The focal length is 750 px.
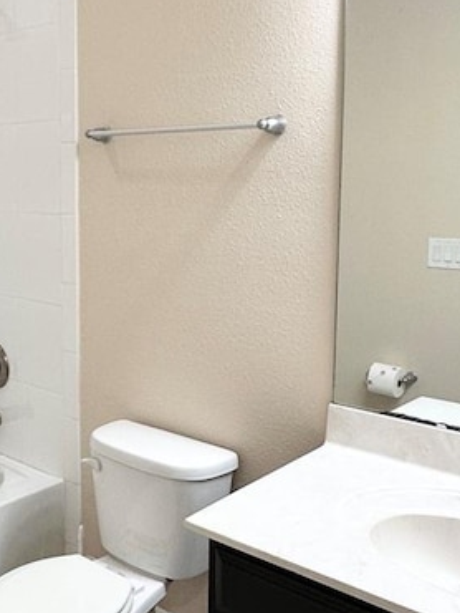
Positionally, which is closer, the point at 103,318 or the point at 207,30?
the point at 207,30

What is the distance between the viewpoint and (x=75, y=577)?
1.88 m

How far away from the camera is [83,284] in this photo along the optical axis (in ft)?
7.66

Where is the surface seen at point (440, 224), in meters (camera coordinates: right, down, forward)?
(0.44, -0.18, 1.67)

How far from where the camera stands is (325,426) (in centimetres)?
188

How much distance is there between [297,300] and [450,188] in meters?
0.45

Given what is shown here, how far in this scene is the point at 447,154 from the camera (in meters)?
1.64

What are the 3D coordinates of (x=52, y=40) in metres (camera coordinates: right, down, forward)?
(-0.56, -0.84, 2.28)

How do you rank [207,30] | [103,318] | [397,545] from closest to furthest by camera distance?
[397,545]
[207,30]
[103,318]

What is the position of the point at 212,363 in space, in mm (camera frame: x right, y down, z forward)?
(-54, 155, 2066)

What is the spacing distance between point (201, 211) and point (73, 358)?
2.34ft

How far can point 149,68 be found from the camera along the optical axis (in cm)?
207

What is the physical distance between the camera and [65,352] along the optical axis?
242cm

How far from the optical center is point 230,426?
2.06 metres

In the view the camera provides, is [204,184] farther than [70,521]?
No

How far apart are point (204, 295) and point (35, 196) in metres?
0.75

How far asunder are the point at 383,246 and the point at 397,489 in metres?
0.53

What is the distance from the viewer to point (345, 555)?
133 cm

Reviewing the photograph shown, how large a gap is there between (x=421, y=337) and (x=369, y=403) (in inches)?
7.8

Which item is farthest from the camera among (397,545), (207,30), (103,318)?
(103,318)

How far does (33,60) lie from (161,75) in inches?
21.6

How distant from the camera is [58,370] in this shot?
2.45 m

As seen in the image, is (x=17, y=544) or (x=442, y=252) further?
(x=17, y=544)
